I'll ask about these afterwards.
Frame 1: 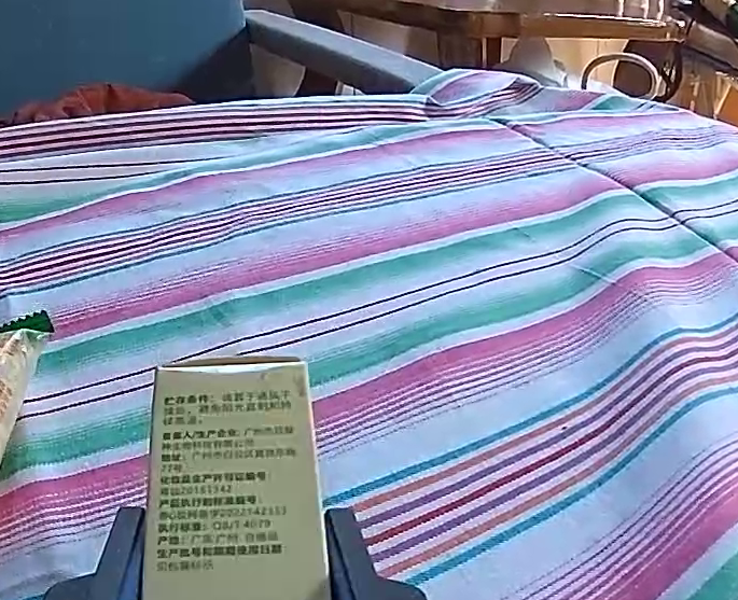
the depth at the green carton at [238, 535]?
Approximately 10 centimeters.
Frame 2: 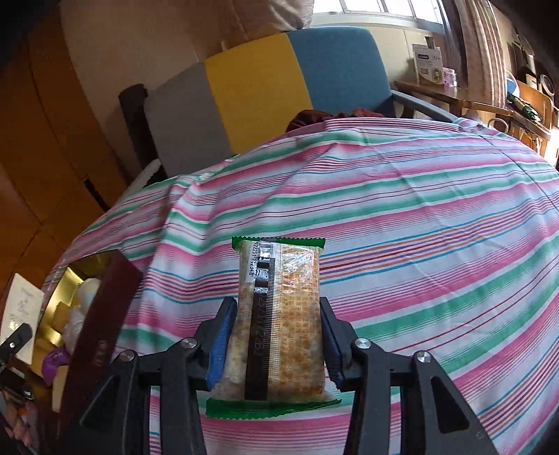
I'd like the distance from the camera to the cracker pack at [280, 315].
The cracker pack at [280, 315] sits about 10 centimeters away.
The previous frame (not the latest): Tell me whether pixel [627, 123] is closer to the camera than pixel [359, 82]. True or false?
True.
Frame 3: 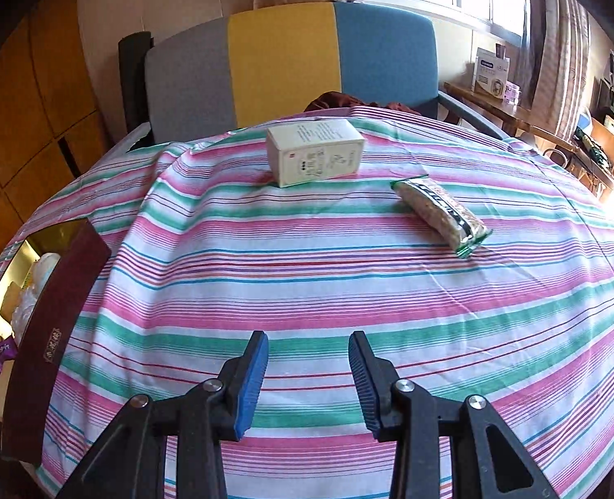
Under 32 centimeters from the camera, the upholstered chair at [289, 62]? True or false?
False.
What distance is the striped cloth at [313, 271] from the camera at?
That's 19 centimeters.
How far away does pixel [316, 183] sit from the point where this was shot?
27 centimeters.
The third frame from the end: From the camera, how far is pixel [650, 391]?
21 centimeters or so.
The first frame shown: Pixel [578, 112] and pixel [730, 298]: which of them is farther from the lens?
Pixel [578, 112], by depth.
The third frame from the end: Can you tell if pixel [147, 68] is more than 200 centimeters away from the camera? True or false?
False.
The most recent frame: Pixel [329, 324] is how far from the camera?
The camera is 16 centimeters from pixel [329, 324].
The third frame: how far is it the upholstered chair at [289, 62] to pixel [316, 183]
roughly 71 centimeters
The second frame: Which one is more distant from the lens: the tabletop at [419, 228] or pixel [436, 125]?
That would be pixel [436, 125].
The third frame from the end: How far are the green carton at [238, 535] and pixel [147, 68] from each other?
82 centimeters or so.
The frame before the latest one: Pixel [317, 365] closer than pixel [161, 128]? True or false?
True.
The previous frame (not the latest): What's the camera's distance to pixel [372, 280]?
Somewhere near 17 centimeters.
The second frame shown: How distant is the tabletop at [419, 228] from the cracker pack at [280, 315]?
Approximately 18 centimeters.
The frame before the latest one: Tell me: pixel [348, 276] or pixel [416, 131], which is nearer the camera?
Pixel [348, 276] is closer to the camera.
